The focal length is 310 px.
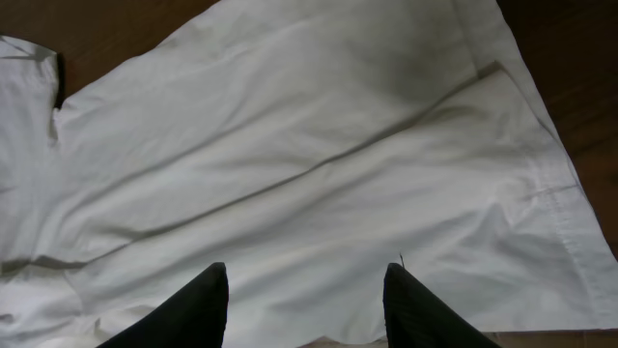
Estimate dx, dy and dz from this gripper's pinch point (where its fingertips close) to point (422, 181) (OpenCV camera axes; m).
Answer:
(0.081, -0.029, 0.124)

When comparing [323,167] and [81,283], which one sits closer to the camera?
[323,167]

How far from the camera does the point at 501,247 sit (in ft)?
0.664

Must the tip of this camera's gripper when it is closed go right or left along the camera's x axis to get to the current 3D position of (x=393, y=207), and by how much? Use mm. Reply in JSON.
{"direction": "right", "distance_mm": 63}

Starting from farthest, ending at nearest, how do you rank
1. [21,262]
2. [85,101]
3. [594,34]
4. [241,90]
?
[21,262] > [85,101] > [241,90] > [594,34]

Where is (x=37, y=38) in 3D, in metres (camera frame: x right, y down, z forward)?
(-0.314, -0.157, 0.363)

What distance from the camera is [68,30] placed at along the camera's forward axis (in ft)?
1.127

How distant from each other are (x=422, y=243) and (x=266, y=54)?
0.625 ft

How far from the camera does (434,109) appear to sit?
0.704 ft

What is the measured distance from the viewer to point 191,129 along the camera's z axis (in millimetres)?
287

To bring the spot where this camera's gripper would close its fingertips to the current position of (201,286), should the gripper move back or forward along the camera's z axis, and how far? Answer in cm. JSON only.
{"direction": "back", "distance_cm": 1.9}

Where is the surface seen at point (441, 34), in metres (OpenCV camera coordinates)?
(0.092, -0.094, 0.212)

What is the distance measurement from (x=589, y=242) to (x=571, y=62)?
0.356 feet

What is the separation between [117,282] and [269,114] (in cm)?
24.5

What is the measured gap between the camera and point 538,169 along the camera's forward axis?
19.4 cm

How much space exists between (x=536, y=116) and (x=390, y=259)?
13.3cm

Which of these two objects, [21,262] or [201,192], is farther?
[21,262]

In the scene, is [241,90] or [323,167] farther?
[241,90]

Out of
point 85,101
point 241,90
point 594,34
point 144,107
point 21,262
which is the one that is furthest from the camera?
point 21,262

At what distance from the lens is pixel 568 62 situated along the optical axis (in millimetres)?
187

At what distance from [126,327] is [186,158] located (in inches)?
7.72

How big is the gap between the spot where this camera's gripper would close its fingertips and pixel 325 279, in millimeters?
159

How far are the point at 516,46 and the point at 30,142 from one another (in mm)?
499

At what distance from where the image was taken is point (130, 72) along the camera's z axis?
31.2cm

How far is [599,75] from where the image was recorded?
182 millimetres

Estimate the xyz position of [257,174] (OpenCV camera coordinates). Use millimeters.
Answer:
(-41, 1, 264)

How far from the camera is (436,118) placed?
0.703 feet
